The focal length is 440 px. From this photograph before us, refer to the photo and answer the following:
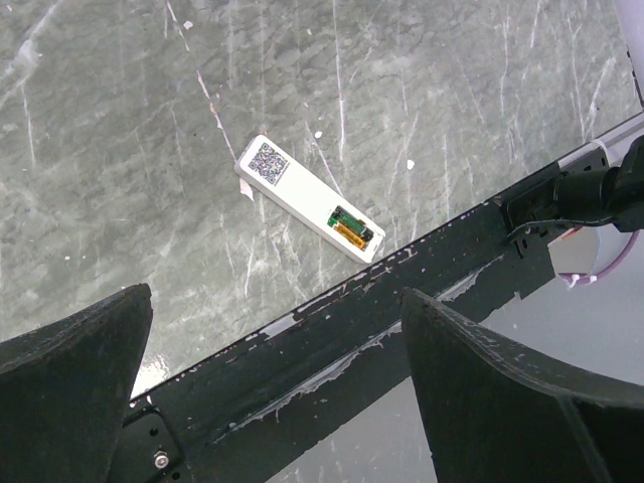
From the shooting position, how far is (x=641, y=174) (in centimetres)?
43.0

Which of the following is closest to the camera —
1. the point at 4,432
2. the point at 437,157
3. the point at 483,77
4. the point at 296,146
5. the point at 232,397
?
the point at 4,432

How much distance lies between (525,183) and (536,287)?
0.12 metres

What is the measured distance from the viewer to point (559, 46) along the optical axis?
0.56 m

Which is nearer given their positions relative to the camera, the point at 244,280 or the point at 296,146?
the point at 244,280

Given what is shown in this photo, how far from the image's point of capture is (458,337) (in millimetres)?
100

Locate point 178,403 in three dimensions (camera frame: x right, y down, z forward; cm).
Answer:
(-11.4, 12.8, 33.5)

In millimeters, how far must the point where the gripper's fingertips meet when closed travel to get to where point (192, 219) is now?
219

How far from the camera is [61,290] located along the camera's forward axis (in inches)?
11.82

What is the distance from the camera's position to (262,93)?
1.233 feet

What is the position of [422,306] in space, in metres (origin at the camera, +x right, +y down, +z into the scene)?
(0.029, 0.019, 0.128)

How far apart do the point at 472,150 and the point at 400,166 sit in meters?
0.10

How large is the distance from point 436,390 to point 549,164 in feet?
1.70

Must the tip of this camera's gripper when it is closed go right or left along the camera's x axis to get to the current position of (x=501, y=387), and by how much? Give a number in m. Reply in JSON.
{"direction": "right", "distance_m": 0.049}

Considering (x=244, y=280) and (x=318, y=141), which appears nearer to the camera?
(x=244, y=280)

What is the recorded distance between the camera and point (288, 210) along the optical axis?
0.38m

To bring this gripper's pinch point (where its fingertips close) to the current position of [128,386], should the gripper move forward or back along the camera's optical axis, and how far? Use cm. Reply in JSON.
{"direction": "back", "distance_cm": 2.3}

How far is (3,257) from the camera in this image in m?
0.28

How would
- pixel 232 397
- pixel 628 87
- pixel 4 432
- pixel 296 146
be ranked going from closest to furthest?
pixel 4 432 < pixel 232 397 < pixel 296 146 < pixel 628 87

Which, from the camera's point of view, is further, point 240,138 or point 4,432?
point 240,138

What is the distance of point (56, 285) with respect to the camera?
298 mm

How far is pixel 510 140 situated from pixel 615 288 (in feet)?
0.86

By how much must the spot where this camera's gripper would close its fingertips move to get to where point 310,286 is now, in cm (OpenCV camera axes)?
(0.6, 2.2, 24.5)

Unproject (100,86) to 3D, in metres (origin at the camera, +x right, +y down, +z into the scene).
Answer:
(-0.167, -0.117, 0.315)

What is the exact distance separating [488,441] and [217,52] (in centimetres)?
35.7

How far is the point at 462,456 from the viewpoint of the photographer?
3.83 inches

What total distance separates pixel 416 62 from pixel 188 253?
0.996 feet
